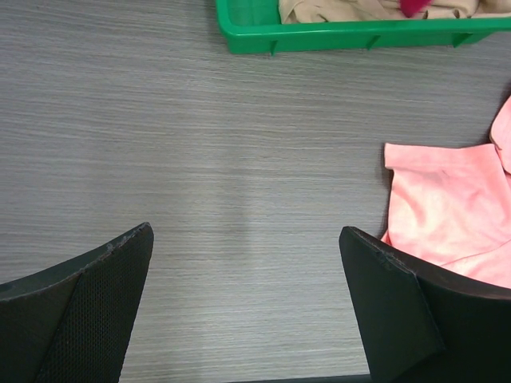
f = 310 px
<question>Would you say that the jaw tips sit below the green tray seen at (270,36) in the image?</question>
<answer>yes</answer>
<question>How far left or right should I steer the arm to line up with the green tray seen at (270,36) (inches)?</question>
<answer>0.8 inches to the right</answer>
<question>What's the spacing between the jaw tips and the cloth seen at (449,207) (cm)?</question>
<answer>32.8 centimeters</answer>
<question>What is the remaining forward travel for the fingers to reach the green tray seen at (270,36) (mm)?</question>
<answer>242 millimeters</answer>
